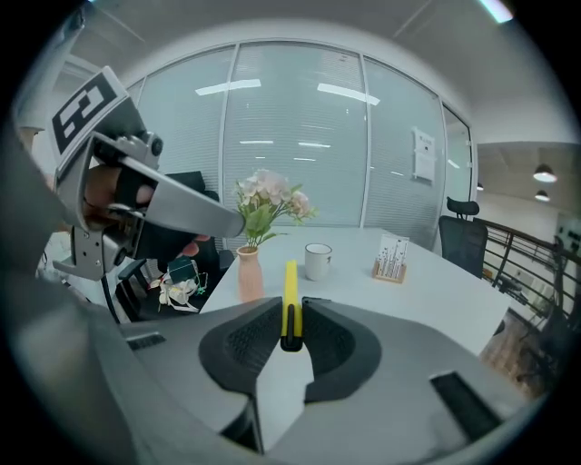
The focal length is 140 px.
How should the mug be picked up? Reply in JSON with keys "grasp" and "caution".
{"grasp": "by the handle or around the body", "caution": "keep it upright in case there is liquid inside"}

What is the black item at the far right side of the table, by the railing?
An office chair

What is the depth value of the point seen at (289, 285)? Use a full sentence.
The estimated depth of the point seen at (289, 285) from the camera is 12.9 centimetres.

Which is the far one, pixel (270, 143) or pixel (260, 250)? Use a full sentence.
Of pixel (270, 143) and pixel (260, 250), the one farther from the camera is pixel (270, 143).

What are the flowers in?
The flowers are in a pink vase.

